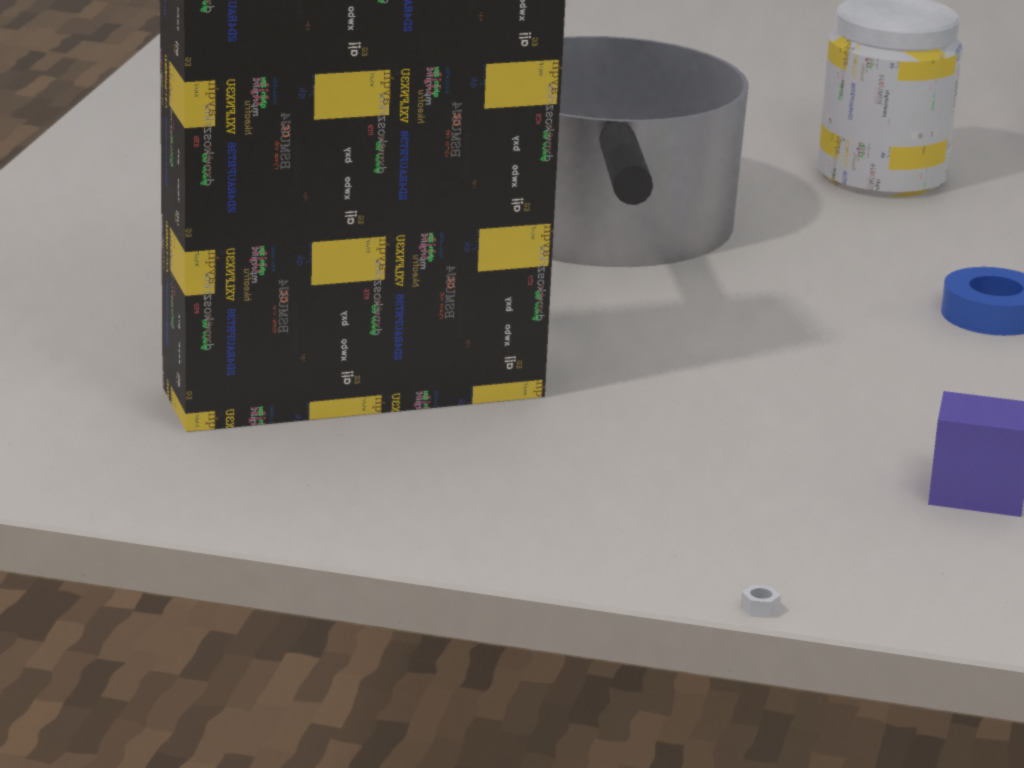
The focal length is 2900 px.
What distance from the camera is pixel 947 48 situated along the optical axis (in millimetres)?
1883

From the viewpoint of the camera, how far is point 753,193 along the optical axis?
1.907 m

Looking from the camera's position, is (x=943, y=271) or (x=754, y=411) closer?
(x=754, y=411)

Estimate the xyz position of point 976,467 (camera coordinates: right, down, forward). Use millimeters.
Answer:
(237, 43, 1480)

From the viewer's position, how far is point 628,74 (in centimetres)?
189.6

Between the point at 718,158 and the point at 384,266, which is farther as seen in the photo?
the point at 718,158

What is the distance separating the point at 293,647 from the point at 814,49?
1006mm

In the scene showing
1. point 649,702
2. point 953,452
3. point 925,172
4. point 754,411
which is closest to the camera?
point 953,452

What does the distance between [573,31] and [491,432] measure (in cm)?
73.1

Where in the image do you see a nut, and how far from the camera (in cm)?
[760, 601], 137.2 cm

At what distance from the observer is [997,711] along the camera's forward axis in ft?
4.439

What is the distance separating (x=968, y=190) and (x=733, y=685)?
3.501 feet

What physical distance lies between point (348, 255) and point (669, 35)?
753mm

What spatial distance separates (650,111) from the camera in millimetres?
1901

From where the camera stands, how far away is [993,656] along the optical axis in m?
1.351

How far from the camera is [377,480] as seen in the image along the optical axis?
1493mm

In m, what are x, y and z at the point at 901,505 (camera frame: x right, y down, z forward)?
(0.200, 0.062, 1.492)

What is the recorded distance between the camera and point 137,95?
2035mm
